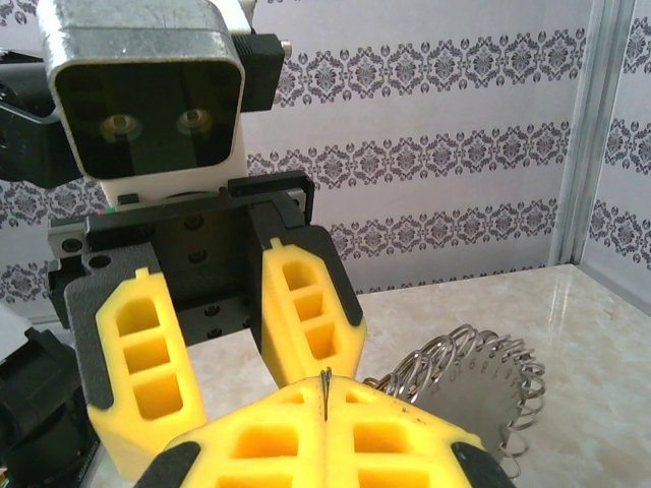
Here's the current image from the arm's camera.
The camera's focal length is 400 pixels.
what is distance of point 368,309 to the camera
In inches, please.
24.7

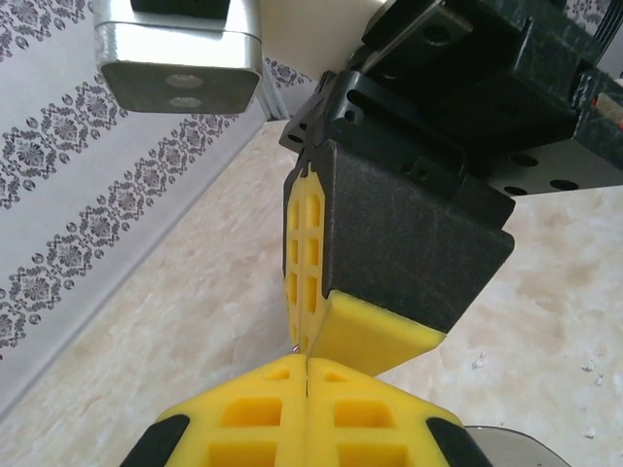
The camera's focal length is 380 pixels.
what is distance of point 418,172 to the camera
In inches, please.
4.1

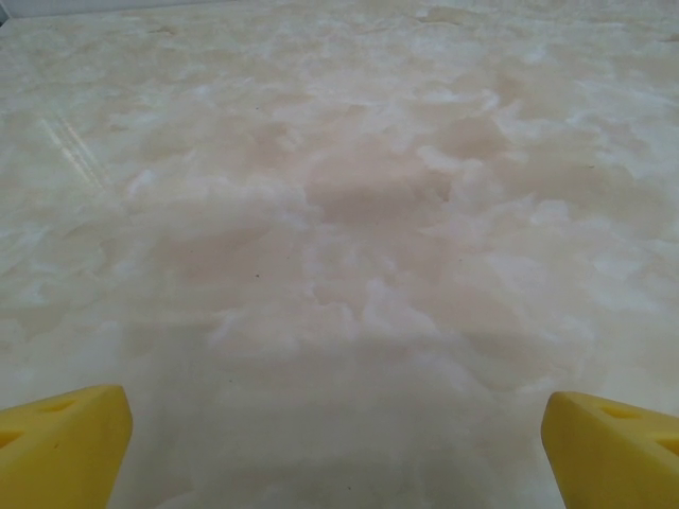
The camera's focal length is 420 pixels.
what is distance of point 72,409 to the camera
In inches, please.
3.1

